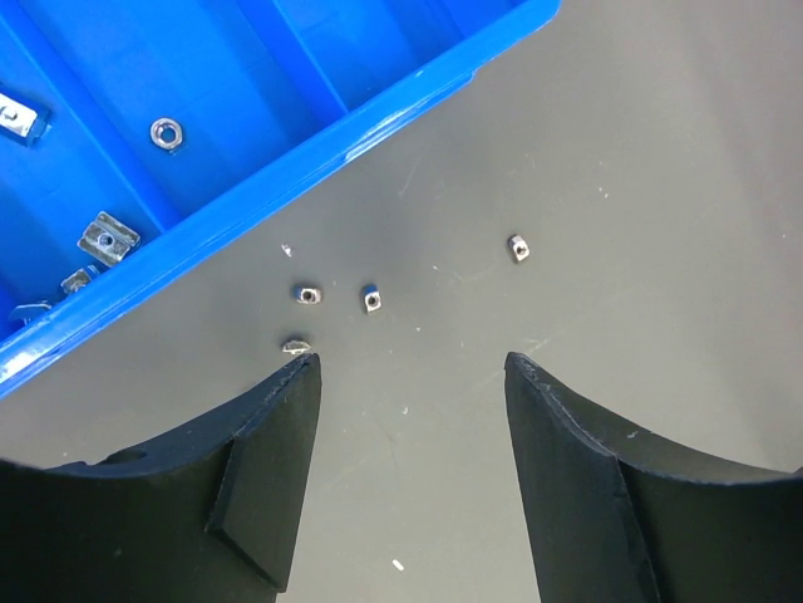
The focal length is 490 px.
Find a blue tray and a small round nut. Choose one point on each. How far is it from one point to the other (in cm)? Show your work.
Blue tray: pixel (280, 88), depth ≈ 23.6 cm
Small round nut: pixel (166, 131), depth ≈ 22.7 cm
Offset across the image ≈ 5.6 cm
Depth offset = 23.6 - 22.7 = 0.9 cm
Straight-line distance = sqrt(offset across the image^2 + depth offset^2) = sqrt(5.6^2 + 0.9^2) = 5.7 cm
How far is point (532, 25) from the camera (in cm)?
17.8
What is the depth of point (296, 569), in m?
0.264
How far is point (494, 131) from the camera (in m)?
0.266
